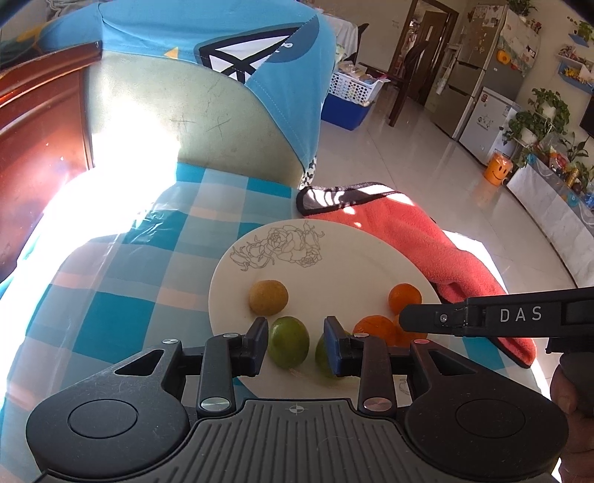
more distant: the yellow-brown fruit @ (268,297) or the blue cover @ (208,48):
the blue cover
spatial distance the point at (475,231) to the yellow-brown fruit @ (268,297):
53.4 in
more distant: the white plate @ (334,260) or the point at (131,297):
the white plate @ (334,260)
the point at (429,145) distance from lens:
77.7 in
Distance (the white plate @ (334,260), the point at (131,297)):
7.4 in
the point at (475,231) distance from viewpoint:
46.7 in
